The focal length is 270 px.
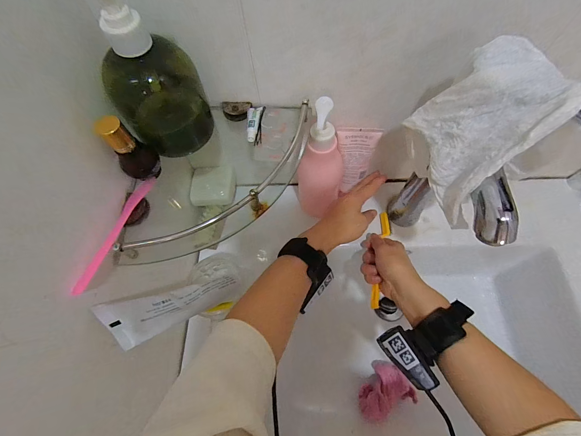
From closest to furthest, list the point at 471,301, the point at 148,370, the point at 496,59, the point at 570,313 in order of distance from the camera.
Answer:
1. the point at 496,59
2. the point at 148,370
3. the point at 570,313
4. the point at 471,301

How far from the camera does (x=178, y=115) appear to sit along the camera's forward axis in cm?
28.6

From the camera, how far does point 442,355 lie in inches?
11.99

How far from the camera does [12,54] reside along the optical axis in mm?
181

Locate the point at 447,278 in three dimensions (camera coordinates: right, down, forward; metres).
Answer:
(0.337, 0.130, 0.582)

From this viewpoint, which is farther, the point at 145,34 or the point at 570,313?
the point at 570,313

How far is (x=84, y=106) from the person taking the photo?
23.4cm

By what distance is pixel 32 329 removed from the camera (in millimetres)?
193

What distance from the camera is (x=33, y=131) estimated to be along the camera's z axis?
19.6 centimetres

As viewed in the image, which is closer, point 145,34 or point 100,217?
point 145,34

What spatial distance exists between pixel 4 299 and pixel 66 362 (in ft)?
0.262

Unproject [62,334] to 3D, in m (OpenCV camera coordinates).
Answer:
(-0.180, 0.092, 0.215)

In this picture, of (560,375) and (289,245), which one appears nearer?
(289,245)

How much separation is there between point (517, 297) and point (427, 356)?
32.3 centimetres

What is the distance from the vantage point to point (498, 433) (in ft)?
0.853

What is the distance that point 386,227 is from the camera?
1.482ft

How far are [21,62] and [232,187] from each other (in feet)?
0.967

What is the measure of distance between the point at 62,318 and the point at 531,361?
2.201 feet

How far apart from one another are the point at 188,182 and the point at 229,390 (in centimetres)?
33.3

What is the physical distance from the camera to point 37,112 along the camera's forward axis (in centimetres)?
19.8

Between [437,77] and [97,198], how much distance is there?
373 millimetres

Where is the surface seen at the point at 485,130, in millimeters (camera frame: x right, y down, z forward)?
(166, -75, 230)

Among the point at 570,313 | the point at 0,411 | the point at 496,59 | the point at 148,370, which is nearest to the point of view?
the point at 0,411
